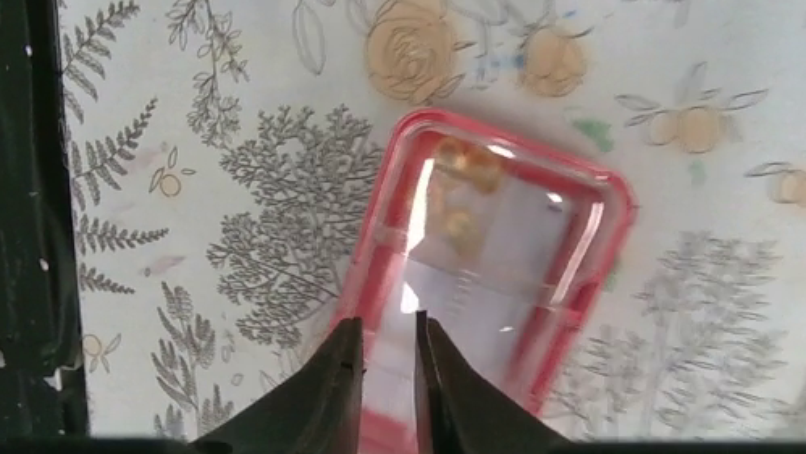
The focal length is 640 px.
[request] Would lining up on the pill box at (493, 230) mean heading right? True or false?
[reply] true
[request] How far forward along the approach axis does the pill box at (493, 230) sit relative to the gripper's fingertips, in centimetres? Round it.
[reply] 4
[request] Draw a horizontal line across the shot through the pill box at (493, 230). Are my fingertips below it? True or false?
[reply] true
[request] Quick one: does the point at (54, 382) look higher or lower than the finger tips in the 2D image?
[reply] lower
